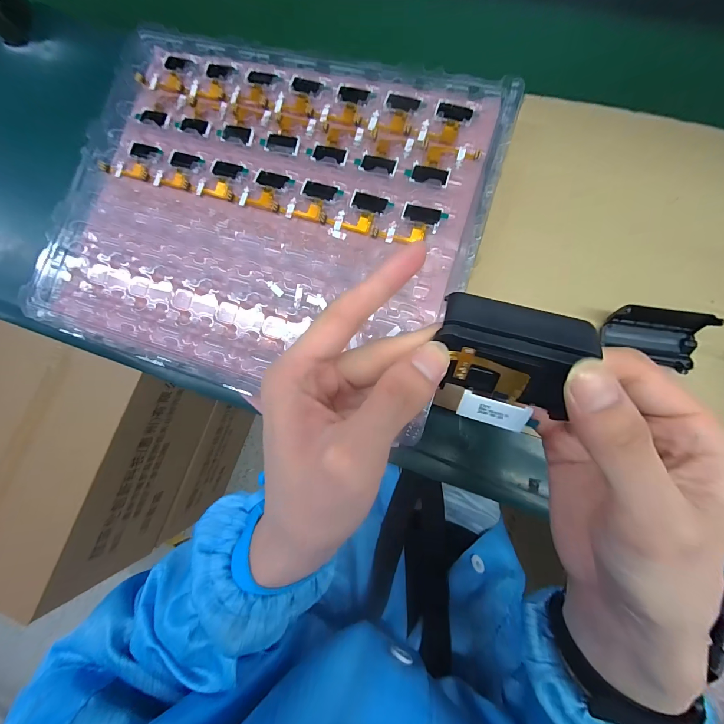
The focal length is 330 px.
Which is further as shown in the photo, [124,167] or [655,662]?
[124,167]

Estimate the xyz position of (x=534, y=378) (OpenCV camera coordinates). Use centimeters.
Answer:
(7.4, 0.7, 14.1)

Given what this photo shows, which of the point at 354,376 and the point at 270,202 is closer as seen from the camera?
the point at 354,376

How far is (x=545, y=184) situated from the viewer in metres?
0.32

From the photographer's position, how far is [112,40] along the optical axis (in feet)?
1.39

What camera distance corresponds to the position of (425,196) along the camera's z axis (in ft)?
0.90

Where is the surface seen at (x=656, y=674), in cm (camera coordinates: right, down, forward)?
(13.0, 13.8, 14.5)

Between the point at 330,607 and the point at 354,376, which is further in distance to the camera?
the point at 330,607

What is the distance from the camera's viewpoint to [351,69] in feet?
0.95

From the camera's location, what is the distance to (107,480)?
0.57 m

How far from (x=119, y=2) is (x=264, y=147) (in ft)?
1.15

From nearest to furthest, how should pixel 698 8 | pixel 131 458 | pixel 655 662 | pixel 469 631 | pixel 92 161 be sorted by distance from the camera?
pixel 655 662 → pixel 92 161 → pixel 469 631 → pixel 131 458 → pixel 698 8

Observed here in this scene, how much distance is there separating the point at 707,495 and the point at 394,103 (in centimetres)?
33.8

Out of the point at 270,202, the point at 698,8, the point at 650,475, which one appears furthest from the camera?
the point at 698,8

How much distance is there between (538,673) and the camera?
203mm

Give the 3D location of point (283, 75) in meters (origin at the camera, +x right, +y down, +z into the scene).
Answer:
(-0.074, -0.267, 0.306)

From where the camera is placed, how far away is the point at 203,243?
11.73 inches

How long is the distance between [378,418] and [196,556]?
0.436 feet

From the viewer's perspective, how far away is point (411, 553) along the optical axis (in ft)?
1.28

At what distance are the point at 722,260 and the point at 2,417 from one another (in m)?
1.01

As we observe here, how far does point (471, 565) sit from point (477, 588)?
0.081 feet

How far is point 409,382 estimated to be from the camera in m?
0.14

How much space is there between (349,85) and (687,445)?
35.7 centimetres
